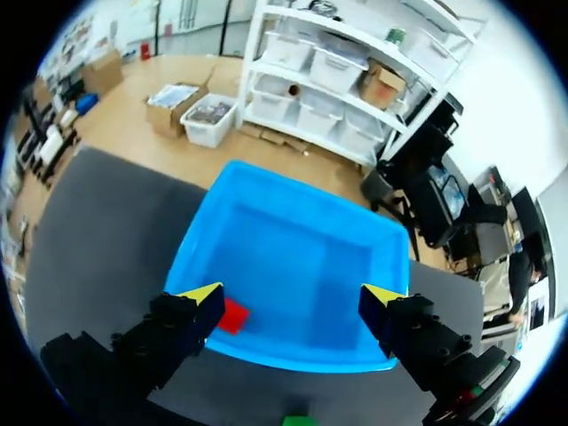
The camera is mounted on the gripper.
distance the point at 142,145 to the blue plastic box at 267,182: 58in
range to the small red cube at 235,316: 6in
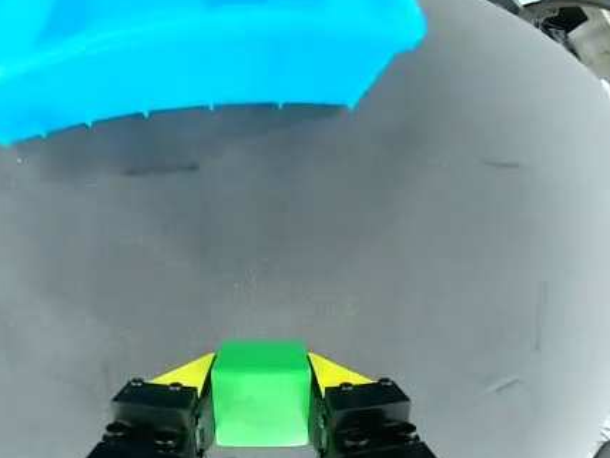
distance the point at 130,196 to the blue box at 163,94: 2in
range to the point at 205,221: 5in
